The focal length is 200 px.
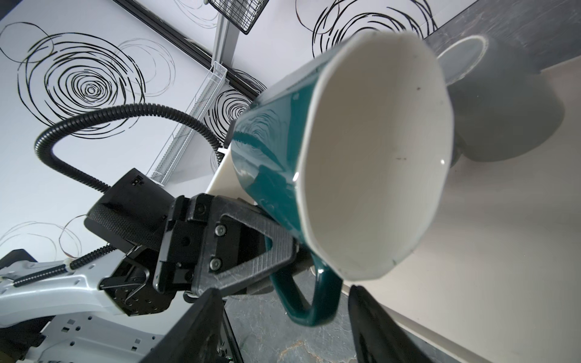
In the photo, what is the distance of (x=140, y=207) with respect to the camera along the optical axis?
19.2 cm

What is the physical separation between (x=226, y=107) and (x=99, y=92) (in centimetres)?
40.5

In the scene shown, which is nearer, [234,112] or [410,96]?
[410,96]

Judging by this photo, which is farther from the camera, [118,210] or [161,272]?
[118,210]

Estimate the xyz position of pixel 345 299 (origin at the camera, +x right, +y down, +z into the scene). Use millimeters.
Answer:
(89, 160, 293)

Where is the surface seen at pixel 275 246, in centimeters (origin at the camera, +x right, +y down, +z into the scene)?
(-0.5, 3.6, 11.9)

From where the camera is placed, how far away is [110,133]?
66.2cm

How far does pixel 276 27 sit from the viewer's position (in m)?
0.609

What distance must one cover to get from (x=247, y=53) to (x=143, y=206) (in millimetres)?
719

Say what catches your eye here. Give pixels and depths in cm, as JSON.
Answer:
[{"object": "grey cup", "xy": [503, 110], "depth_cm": 17.7}]

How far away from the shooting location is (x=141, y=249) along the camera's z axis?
20.7cm

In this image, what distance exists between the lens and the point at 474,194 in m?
0.216

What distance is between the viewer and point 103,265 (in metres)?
0.249

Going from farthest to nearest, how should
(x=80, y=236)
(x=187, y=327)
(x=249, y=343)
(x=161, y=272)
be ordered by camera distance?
(x=80, y=236), (x=249, y=343), (x=161, y=272), (x=187, y=327)

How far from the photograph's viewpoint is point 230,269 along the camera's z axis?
0.470 ft

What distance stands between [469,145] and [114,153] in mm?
874

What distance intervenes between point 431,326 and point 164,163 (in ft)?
2.495

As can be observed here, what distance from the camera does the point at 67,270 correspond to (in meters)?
0.248
